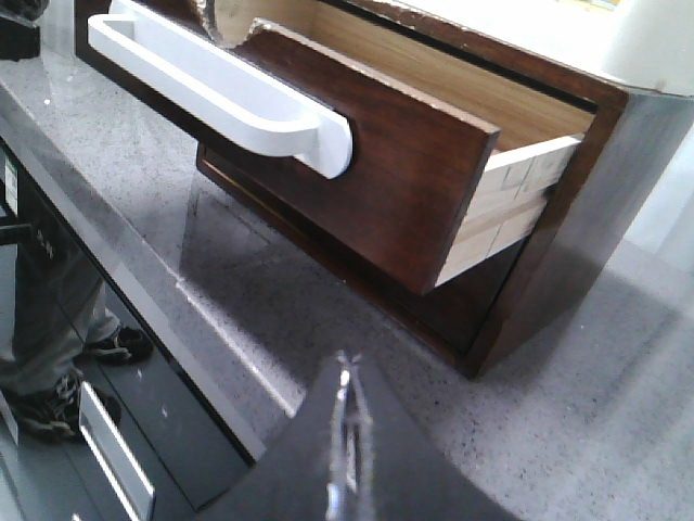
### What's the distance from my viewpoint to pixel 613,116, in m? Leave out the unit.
0.283

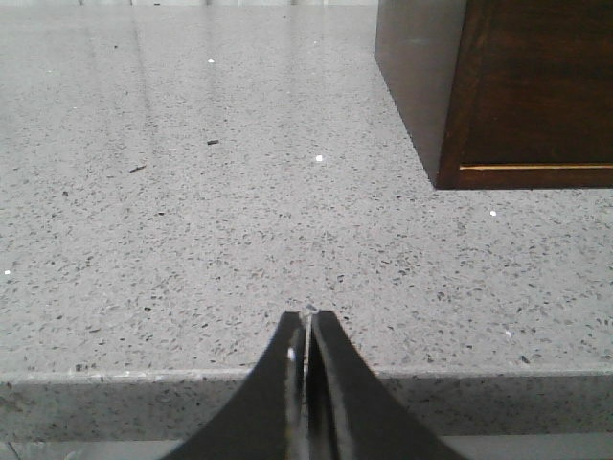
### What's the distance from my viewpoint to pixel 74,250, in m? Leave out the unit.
0.225

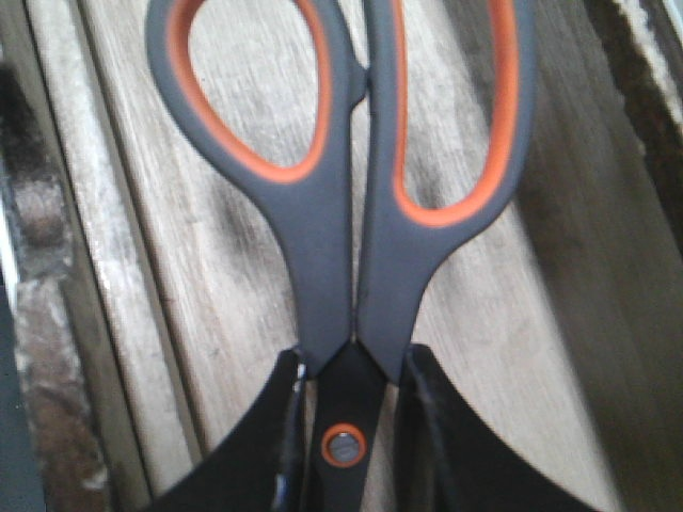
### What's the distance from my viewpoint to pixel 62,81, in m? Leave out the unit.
0.129

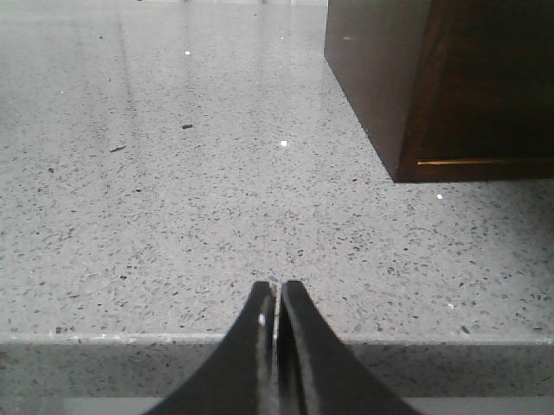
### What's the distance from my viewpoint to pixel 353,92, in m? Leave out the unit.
0.347

